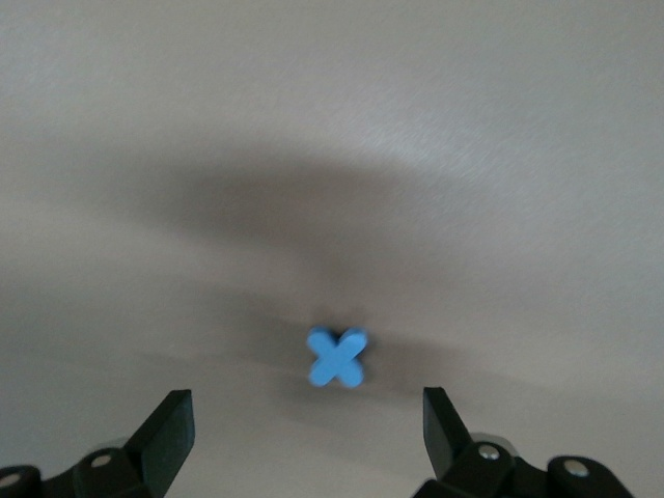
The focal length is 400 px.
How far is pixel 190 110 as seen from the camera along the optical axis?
6.31 inches

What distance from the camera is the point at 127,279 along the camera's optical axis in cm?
17.4

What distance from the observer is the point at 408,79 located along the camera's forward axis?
0.154m

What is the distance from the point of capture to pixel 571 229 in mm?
162

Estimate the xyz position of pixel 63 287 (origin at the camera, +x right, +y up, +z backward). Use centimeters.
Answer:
(-12.0, -1.6, -17.6)

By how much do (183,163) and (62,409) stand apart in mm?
131

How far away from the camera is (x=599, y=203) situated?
0.523ft

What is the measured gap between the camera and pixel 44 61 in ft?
0.522

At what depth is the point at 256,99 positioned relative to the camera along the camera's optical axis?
0.519 feet

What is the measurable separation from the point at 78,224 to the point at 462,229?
162mm

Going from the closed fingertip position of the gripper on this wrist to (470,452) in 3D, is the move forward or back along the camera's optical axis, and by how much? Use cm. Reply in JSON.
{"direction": "back", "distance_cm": 5.9}

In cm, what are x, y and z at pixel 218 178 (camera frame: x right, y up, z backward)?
(-4.8, 2.9, -16.5)

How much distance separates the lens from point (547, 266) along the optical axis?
0.165 meters

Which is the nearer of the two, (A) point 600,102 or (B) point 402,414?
(A) point 600,102

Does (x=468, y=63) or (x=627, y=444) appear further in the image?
(x=627, y=444)

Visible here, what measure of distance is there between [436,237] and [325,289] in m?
0.051

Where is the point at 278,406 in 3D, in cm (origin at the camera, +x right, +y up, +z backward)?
(-2.5, -7.1, -18.2)

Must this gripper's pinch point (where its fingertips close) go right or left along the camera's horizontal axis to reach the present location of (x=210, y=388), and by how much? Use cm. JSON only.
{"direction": "left", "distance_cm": 4.6}

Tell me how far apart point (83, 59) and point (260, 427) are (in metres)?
0.173

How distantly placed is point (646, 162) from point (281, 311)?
0.520 ft

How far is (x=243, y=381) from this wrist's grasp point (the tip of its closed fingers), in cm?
3.4

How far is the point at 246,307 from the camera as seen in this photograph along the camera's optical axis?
17.4cm

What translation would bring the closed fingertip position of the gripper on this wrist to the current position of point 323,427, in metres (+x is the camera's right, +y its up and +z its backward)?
(0.006, -0.021, -0.019)

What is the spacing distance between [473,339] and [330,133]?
0.346ft

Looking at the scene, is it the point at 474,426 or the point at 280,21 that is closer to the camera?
the point at 280,21
